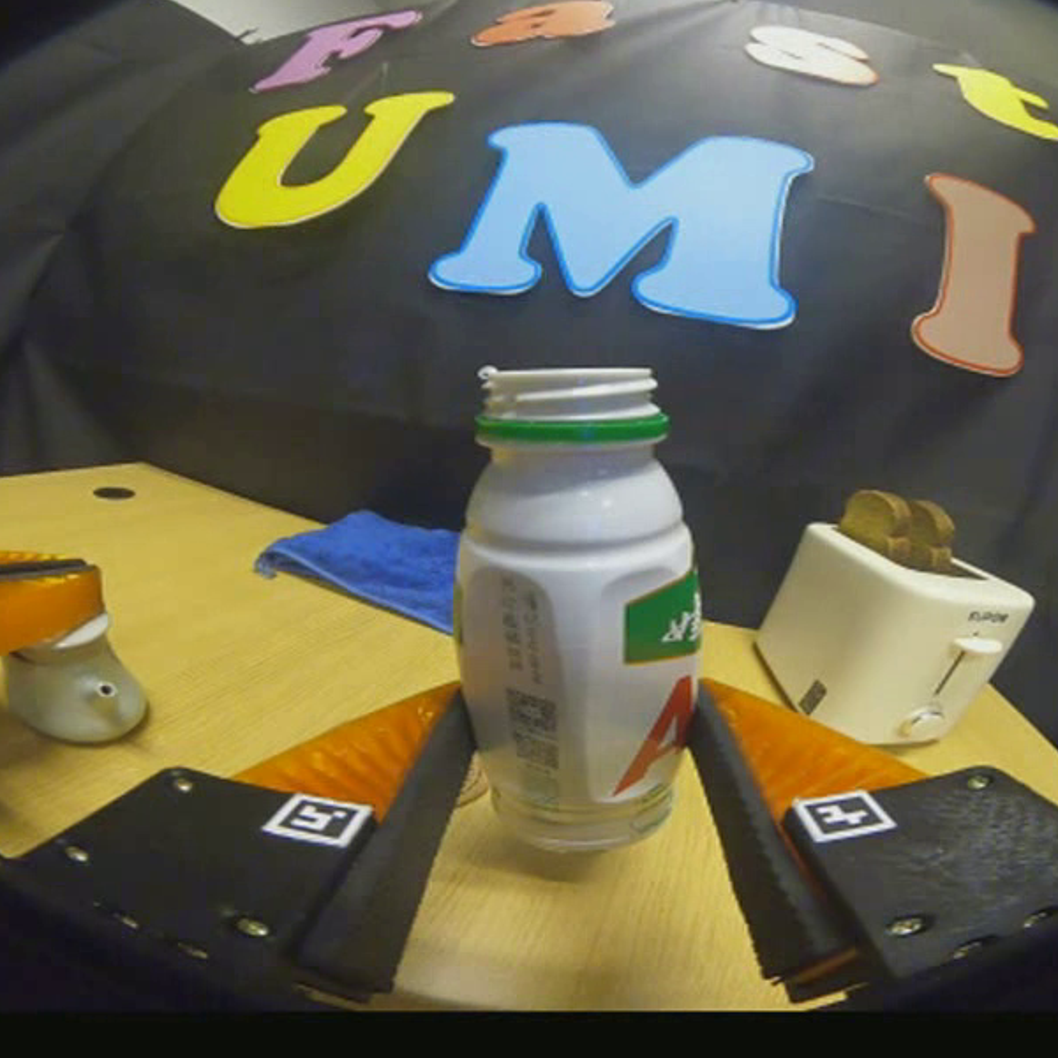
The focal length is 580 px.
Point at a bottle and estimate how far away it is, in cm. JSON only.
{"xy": [577, 575], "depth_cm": 10.4}
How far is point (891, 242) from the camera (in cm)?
42.8
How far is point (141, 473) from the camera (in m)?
0.680
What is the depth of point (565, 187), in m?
0.498
